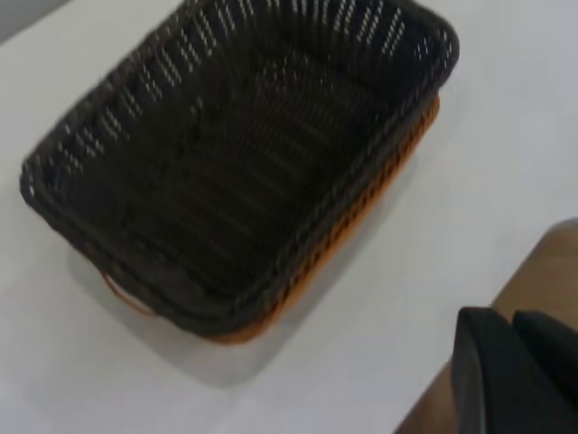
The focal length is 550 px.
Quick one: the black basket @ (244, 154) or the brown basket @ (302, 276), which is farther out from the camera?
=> Between the brown basket @ (302, 276) and the black basket @ (244, 154), the greater distance from the camera belongs to the black basket.
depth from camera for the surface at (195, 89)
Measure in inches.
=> The camera sees the surface at (195, 89) at a depth of 20.6 inches.
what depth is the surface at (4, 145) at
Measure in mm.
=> The range from the camera to the surface at (4, 145) is 543 millimeters.
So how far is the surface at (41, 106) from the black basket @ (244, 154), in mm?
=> The vector from the surface at (41, 106) to the black basket @ (244, 154) has a length of 220 millimeters.
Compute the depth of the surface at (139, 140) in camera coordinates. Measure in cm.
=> The camera is separated from the surface at (139, 140) by 49.5 centimeters.
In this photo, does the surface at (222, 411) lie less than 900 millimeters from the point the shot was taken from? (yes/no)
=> Yes
